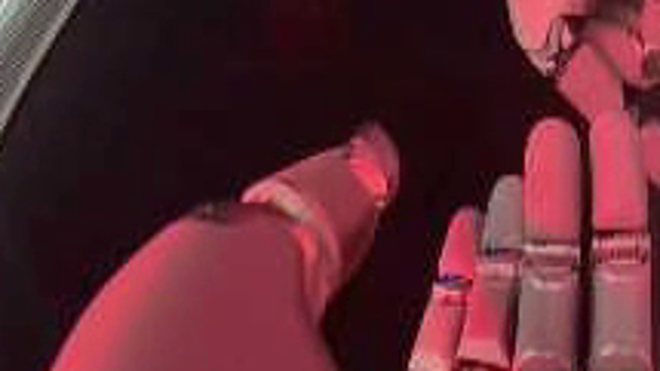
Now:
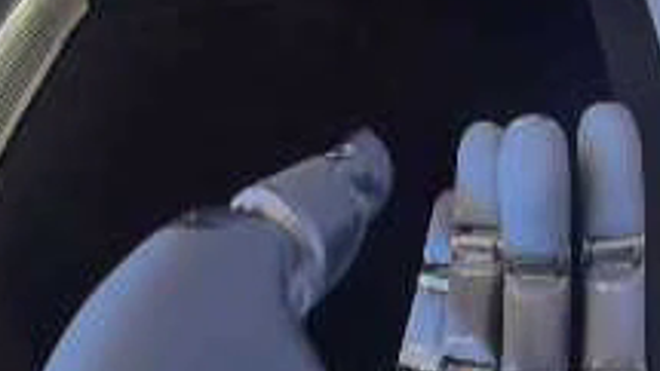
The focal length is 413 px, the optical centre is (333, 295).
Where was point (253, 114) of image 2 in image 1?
[277, 65]
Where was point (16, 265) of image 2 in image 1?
[37, 201]
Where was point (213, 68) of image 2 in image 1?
[239, 16]
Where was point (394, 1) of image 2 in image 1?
out of view
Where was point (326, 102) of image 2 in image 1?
[351, 58]
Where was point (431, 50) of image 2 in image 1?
[458, 15]
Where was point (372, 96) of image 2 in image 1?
[397, 55]
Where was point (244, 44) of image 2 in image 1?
out of view
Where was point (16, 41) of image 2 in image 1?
out of view
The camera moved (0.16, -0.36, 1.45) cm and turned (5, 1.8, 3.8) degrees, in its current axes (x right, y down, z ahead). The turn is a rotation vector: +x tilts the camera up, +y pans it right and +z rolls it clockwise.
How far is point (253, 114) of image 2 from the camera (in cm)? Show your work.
In image 1: (277, 65)
Lens distortion: too large to triangulate
Depth by eye ≈ 82.8 cm
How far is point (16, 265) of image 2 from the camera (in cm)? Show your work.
In image 1: (37, 201)
Lens distortion: too large to triangulate
Depth by eye ≈ 83.3 cm
